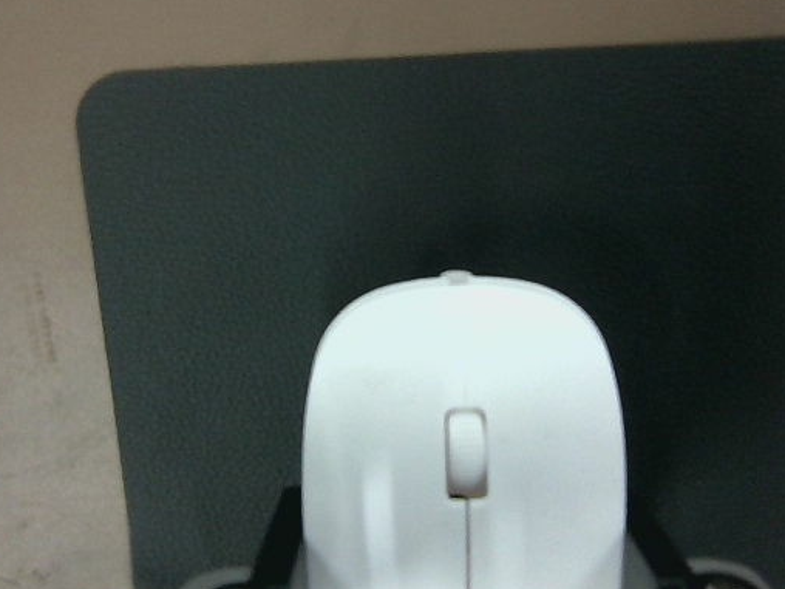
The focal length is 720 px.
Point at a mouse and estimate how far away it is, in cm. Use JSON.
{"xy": [465, 439], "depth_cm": 12.5}
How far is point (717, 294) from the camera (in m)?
0.16
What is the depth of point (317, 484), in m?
0.13
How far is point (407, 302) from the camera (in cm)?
12.5
